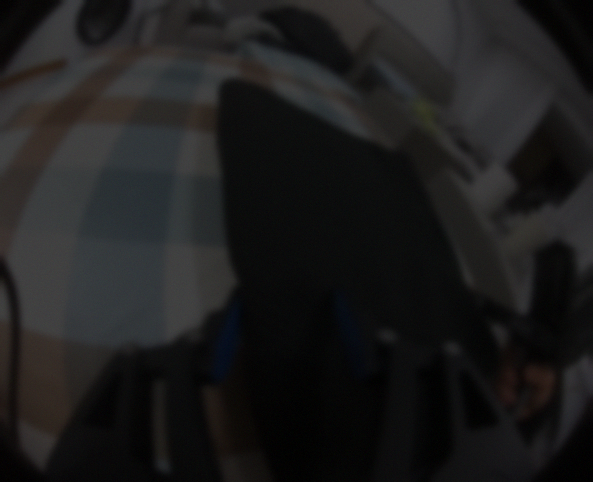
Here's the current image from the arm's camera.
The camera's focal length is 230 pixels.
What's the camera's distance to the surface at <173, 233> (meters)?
roughly 0.142 m
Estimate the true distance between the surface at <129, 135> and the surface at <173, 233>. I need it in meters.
roughly 0.126 m
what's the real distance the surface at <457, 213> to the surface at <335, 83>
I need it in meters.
roughly 1.067 m
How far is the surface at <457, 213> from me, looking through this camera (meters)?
roughly 0.424 m
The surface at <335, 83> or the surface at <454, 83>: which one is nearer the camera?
the surface at <335, 83>
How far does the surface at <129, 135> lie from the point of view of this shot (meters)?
roughly 0.168 m
